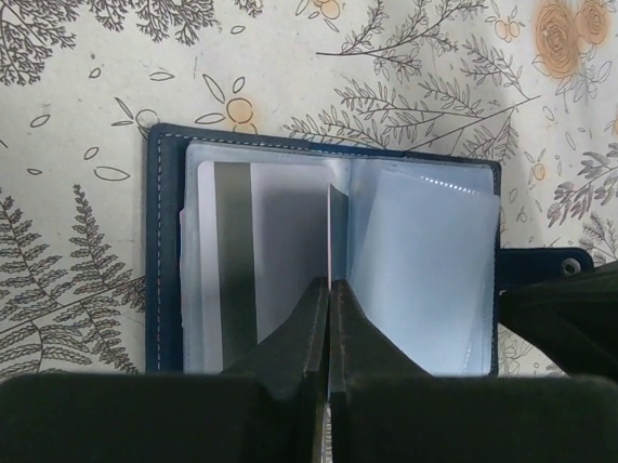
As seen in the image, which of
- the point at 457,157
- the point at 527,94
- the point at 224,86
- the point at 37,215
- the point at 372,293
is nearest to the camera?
the point at 37,215

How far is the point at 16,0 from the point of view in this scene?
5.30 inches

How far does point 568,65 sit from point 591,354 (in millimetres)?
167

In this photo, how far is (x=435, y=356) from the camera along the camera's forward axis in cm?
19.6

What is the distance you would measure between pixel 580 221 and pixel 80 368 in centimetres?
26.2

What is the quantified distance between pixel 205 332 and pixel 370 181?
8.5 centimetres

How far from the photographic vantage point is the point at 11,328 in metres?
0.135

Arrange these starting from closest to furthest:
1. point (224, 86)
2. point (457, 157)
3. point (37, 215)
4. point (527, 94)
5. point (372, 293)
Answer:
point (37, 215) → point (224, 86) → point (372, 293) → point (457, 157) → point (527, 94)

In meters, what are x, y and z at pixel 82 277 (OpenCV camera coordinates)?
(-0.068, 0.014, 0.143)

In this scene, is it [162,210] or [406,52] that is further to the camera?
[406,52]

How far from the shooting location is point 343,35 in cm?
18.5

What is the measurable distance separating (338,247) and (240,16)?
0.296ft

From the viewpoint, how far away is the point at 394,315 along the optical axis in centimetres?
18.8

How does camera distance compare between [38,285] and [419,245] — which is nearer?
[38,285]

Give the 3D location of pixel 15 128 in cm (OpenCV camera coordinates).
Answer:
(-8.2, -2.9, 13.5)

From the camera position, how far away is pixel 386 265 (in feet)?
0.611

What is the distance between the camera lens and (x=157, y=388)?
3.3cm

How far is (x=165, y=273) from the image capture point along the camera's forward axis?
15.3cm

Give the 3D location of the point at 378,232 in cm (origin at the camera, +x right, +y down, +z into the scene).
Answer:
(2.8, 0.0, 18.5)

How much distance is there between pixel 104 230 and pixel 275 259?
54 mm

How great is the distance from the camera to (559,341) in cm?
19.6

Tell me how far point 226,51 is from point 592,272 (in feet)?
0.554
